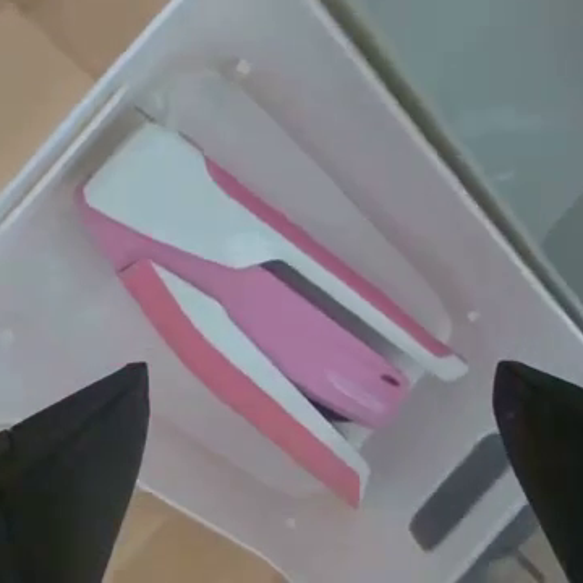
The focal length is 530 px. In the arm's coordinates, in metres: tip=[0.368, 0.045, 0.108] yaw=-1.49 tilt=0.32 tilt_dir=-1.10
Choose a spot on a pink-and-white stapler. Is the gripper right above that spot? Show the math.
Pink-and-white stapler: at (268, 324)
Spot straight below the gripper: (240, 295)
Offset right in the picture ≈ 0.010 m
Offset up in the picture ≈ -0.012 m
Picture right, in the arm's axes = (cos(yaw), sin(yaw)) = (cos(-1.49), sin(-1.49)) = (0.081, -0.997)
Picture up, in the arm's axes = (-sin(yaw), cos(yaw)) = (0.997, 0.081)
Move = offset right × picture right + offset up × picture up = 0.010 × (0.081, -0.997) + (-0.012) × (0.997, 0.081) = (-0.011, -0.011) m
Goal = tip + move = (0.368, 0.045) + (-0.011, -0.011) = (0.357, 0.034) m
Length of the move = √((-0.011)² + (-0.011)²) = 0.016 m
Lined up (within 0.02 m)? 0.016 < 0.02, so yes
